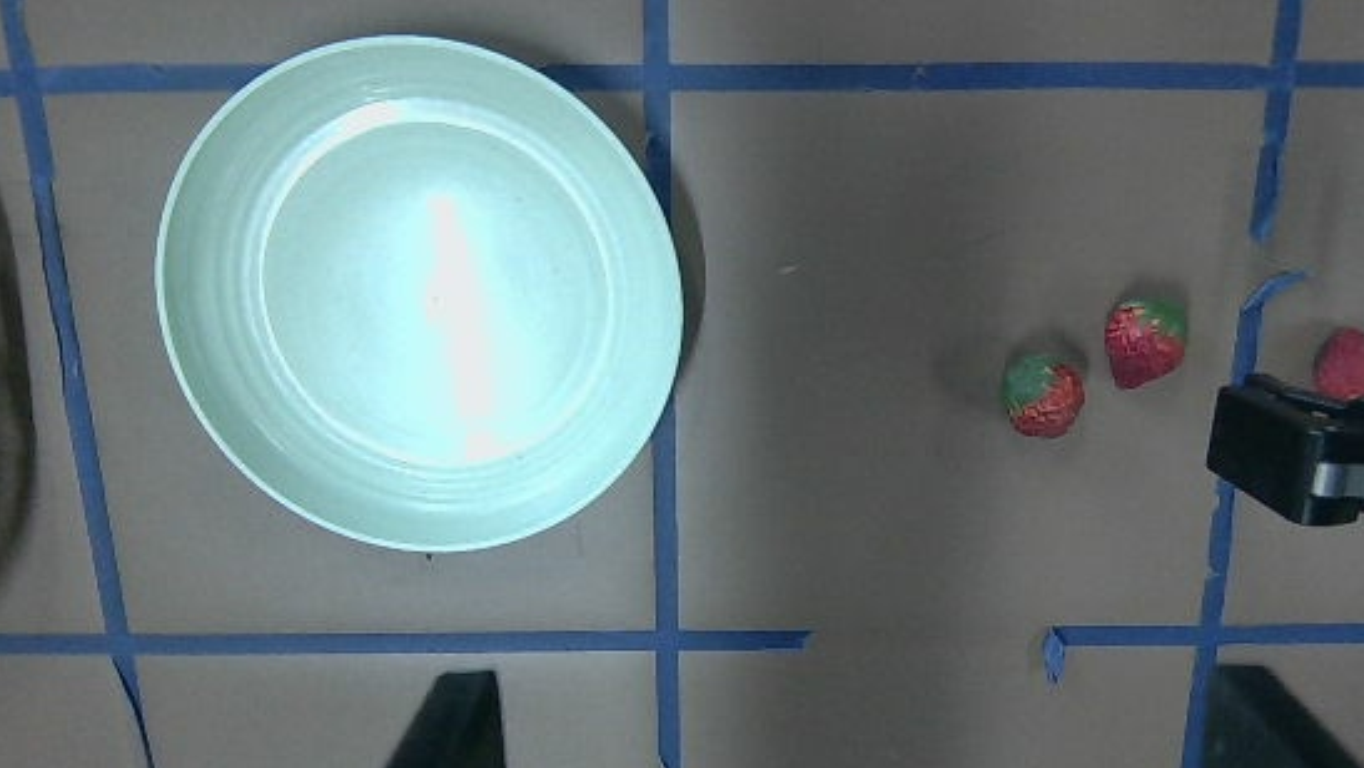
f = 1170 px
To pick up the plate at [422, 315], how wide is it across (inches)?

Around 7.7 in across.

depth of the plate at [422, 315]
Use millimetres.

Around 461 mm.

